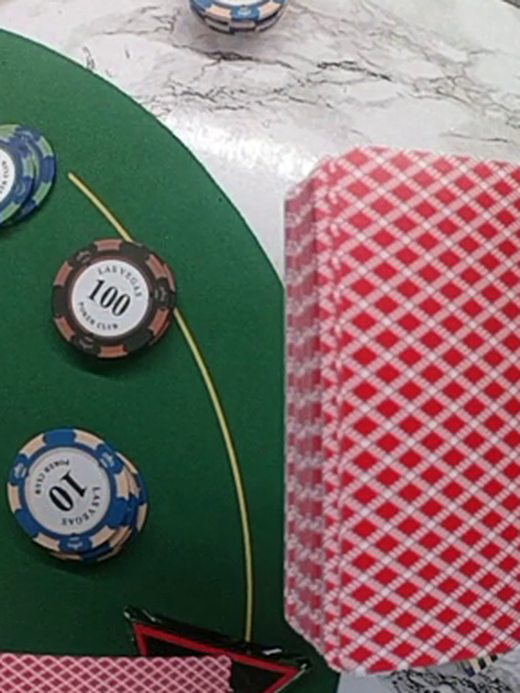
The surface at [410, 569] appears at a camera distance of 6.5 cm.
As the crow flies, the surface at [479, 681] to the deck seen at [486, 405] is 20.1 cm.
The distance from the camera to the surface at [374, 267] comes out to 6.8 cm.
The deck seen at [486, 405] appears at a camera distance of 6.8 cm.
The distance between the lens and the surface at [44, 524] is 18.0 cm.
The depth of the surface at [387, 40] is 23.3 cm.
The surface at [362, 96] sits 22.8 cm from the camera.
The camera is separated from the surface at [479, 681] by 21.0 cm.
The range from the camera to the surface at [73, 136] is 21.1 cm.
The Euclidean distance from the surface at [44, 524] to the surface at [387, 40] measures 22.9 cm.
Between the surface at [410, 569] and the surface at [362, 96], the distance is 20.7 cm.
